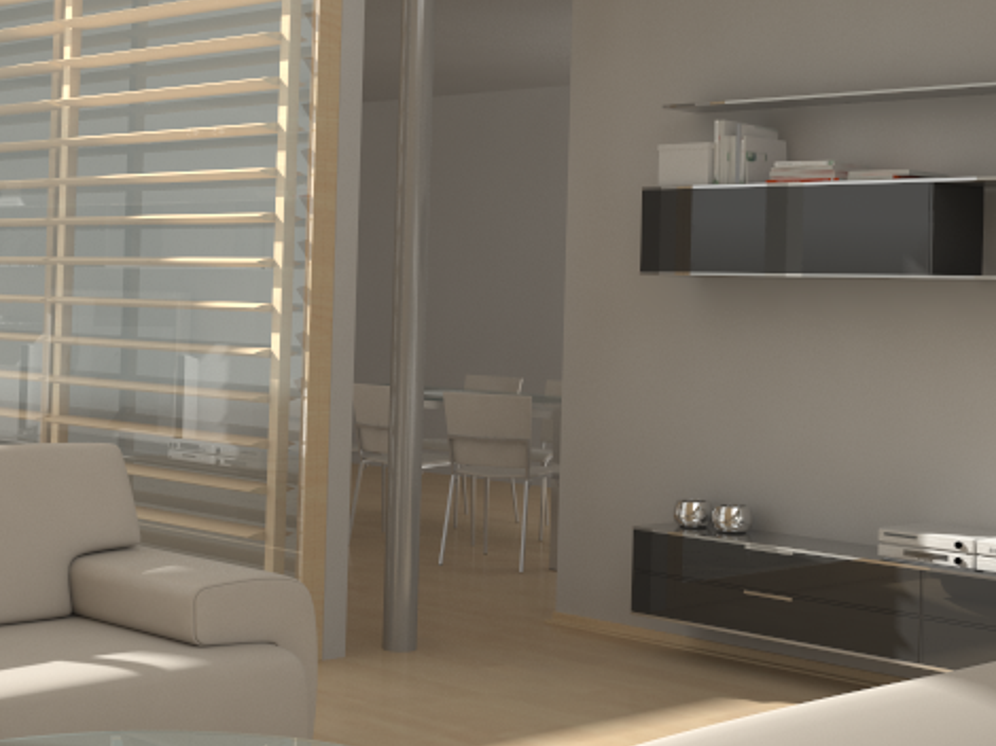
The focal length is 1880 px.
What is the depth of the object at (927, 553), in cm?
591.9
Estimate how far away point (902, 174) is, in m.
6.074
